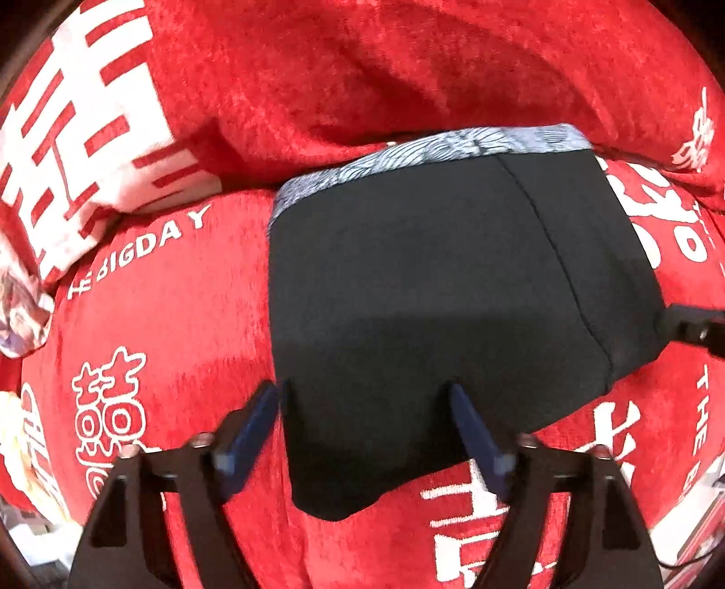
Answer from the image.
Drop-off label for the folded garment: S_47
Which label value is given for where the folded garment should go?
The folded garment should go to S_47.

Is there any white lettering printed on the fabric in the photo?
Yes, there is.

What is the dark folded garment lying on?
It is lying on a cloth with printed characters and words.

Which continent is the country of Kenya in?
Kenya is in Africa.

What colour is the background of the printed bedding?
The printed bedding has a red background.

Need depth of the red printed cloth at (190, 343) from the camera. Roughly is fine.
The red printed cloth at (190, 343) sits 0.21m from the camera.

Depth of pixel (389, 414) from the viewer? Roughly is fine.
From the viewpoint of this photo, pixel (389, 414) is 0.12m away.

